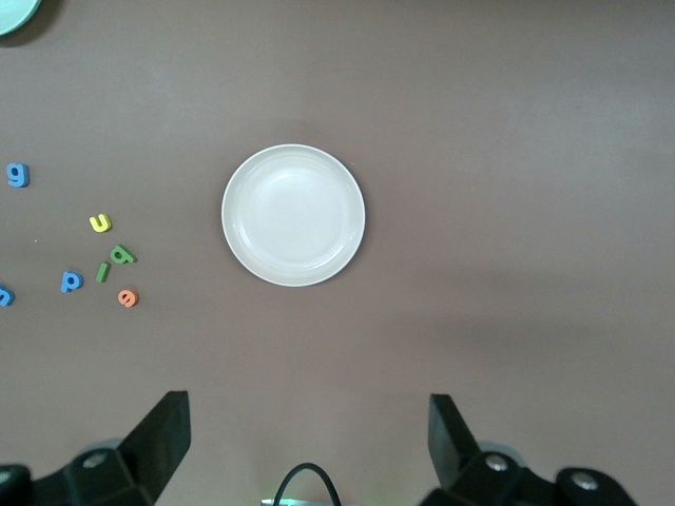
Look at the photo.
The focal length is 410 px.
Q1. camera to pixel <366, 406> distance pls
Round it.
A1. 65 centimeters

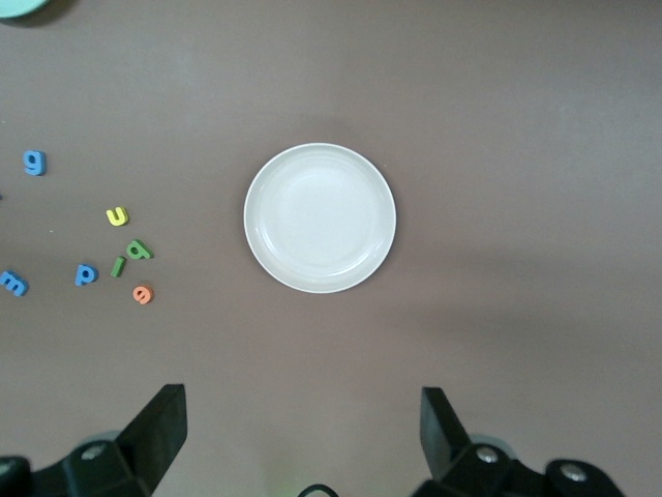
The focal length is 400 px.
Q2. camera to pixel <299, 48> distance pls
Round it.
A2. 50 centimeters

